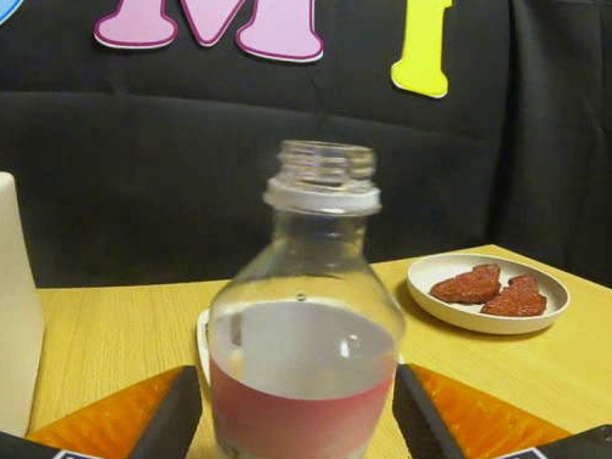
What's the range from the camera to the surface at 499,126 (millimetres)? 886 millimetres
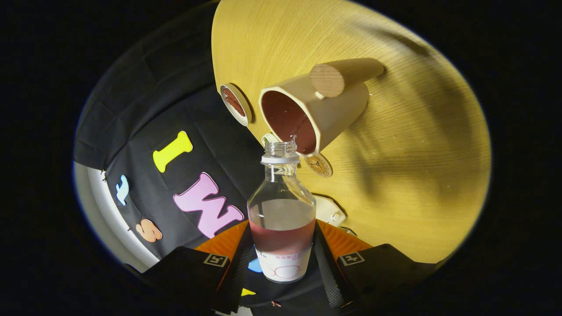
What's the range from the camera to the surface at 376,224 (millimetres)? 338 millimetres
